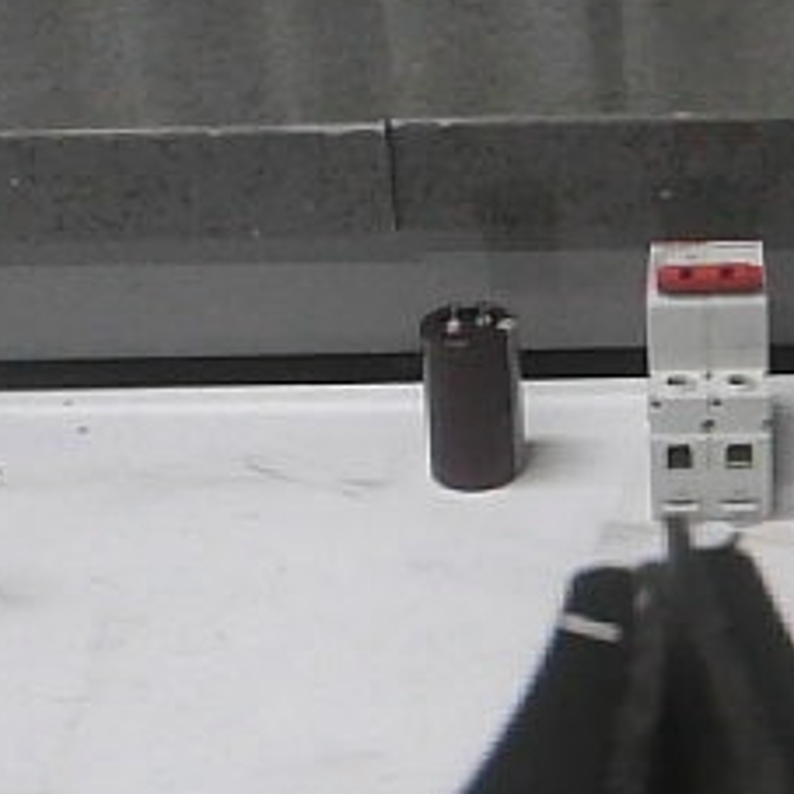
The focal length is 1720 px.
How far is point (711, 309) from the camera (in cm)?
50.1
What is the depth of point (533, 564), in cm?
49.6
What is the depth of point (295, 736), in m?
0.427
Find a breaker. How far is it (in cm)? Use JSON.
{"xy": [711, 372], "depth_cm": 50.7}
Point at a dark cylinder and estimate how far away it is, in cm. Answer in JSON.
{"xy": [470, 397], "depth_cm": 52.3}
